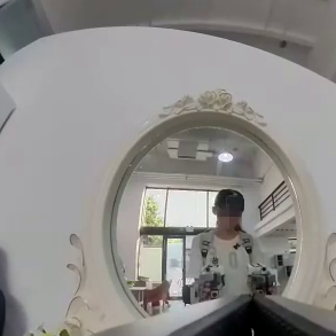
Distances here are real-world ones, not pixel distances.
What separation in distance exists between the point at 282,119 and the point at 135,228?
0.54 m

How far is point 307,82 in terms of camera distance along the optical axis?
64.2 centimetres

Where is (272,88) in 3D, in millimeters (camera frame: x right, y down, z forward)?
(367, -333, 590)

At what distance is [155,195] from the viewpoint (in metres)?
0.45

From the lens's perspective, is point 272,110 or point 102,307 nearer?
point 102,307

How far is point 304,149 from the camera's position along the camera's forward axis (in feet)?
1.38

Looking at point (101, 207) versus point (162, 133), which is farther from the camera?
point (162, 133)

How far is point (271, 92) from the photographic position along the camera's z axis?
0.57 m

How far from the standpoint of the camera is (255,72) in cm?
66.0

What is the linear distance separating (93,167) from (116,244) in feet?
0.65

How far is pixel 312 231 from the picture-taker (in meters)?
0.27

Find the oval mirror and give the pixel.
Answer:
[210, 218]

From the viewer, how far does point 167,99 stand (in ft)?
1.85

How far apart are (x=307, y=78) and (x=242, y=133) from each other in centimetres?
59.9

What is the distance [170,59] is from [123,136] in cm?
46.9

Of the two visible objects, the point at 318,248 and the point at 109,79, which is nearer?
the point at 318,248

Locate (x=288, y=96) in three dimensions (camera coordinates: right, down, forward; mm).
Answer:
(427, -307, 563)

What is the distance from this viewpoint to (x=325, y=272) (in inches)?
8.58
